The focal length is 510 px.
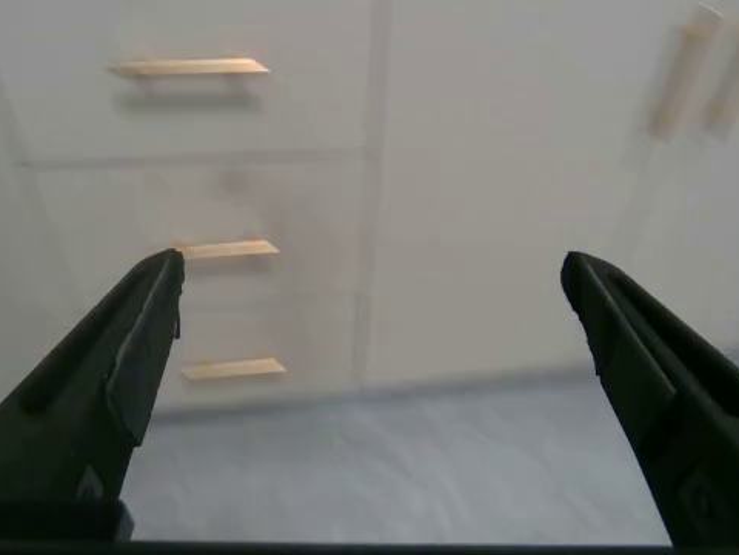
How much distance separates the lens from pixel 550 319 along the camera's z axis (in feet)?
3.233

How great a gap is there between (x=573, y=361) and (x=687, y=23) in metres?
0.660

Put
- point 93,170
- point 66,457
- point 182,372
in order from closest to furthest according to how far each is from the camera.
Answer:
point 66,457 → point 93,170 → point 182,372

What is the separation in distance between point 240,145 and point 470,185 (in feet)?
1.103

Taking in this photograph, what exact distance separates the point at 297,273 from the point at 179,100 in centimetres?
30.4

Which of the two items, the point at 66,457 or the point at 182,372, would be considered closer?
the point at 66,457

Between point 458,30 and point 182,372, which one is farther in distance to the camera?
point 182,372

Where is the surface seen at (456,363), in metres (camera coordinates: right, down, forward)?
(0.170, 0.170, 1.015)

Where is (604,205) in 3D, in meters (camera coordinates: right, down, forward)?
(0.370, -0.114, 0.820)

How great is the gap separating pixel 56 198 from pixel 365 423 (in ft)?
2.130

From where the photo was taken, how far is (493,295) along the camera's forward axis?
0.909 metres

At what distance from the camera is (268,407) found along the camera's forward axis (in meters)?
0.980

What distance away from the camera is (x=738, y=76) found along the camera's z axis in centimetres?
70.4

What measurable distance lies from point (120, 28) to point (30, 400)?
0.564 m

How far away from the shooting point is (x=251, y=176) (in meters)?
0.656

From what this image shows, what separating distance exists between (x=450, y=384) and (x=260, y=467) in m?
0.411

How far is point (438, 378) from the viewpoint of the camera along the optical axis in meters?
1.040

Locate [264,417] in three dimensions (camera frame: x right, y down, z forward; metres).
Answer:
(-0.207, 0.271, 0.968)

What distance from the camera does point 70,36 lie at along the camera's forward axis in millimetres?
506

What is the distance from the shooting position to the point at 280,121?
62.2cm

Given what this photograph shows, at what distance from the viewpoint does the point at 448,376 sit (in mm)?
1045

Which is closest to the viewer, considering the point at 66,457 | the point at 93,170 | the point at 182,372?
the point at 66,457

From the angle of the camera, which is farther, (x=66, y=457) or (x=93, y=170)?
(x=93, y=170)
